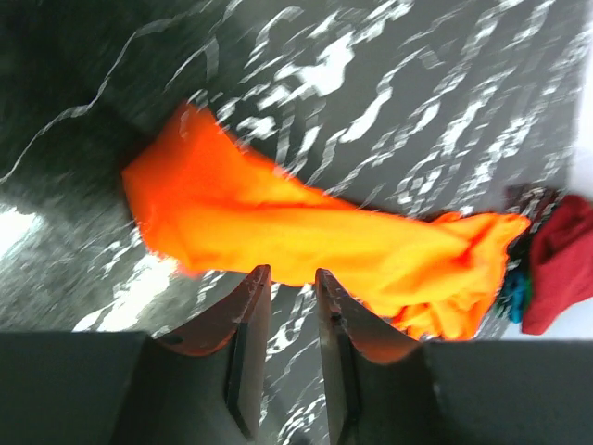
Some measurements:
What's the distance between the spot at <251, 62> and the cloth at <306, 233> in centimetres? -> 10.9cm
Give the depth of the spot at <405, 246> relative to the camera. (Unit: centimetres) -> 33.1cm
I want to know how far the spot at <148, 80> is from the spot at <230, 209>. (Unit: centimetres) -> 7.4cm
